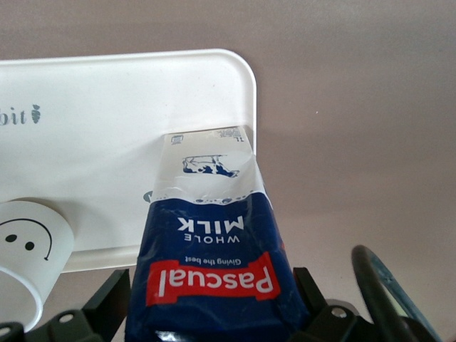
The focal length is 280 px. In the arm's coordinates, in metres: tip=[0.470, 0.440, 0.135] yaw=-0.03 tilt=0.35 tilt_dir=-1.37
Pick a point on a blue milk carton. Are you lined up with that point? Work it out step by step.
Blue milk carton: pixel (214, 263)
Going straight down, the gripper lands at: (206, 171)
Gap right in the picture ≈ 0.001 m
Gap up in the picture ≈ 0.029 m (as if seen from straight overhead; perspective puts the point's pixel below the landing spot)
Picture right, in the arm's axes = (cos(yaw), sin(yaw)) = (cos(-0.03), sin(-0.03)) = (1.000, -0.030)
Picture up, in the arm's axes = (-sin(yaw), cos(yaw)) = (0.030, 1.000)
Move = gap right * picture right + gap up * picture up = 0.001 * (1.000, -0.030) + 0.029 * (0.030, 1.000) = (0.002, 0.029) m
Goal = tip + move = (0.470, 0.440) + (0.002, 0.029) = (0.472, 0.469) m
Length of the move = sqrt(0.002^2 + 0.029^2) = 0.029 m
Lined up (within 0.02 m)? 0.029 >= 0.02, so no
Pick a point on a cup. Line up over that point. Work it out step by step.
Cup: pixel (28, 250)
Going straight down, the gripper lands at: (206, 171)
Gap right in the picture ≈ -0.153 m
Gap up in the picture ≈ -0.035 m
Picture right, in the arm's axes = (cos(yaw), sin(yaw)) = (cos(-0.03), sin(-0.03)) = (1.000, -0.030)
Picture up, in the arm's axes = (-sin(yaw), cos(yaw)) = (0.030, 1.000)
Move = gap right * picture right + gap up * picture up = -0.153 * (1.000, -0.030) + (-0.035) * (0.030, 1.000) = (-0.154, -0.030) m
Goal = tip + move = (0.470, 0.440) + (-0.154, -0.030) = (0.316, 0.410) m
Length of the move = sqrt((-0.154)^2 + (-0.030)^2) = 0.157 m
Lined up before the move (within 0.02 m)? 0.157 >= 0.02, so no
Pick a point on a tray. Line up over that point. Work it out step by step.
Tray: pixel (107, 142)
Going straight down, the gripper lands at: (206, 171)
Gap right in the picture ≈ -0.092 m
Gap up in the picture ≈ 0.037 m
Picture right, in the arm's axes = (cos(yaw), sin(yaw)) = (cos(-0.03), sin(-0.03)) = (1.000, -0.030)
Picture up, in the arm's axes = (-sin(yaw), cos(yaw)) = (0.030, 1.000)
Move = gap right * picture right + gap up * picture up = -0.092 * (1.000, -0.030) + 0.037 * (0.030, 1.000) = (-0.091, 0.040) m
Goal = tip + move = (0.470, 0.440) + (-0.091, 0.040) = (0.379, 0.480) m
Length of the move = sqrt((-0.091)^2 + 0.040^2) = 0.099 m
Lined up before the move (within 0.02 m)? 0.099 >= 0.02, so no
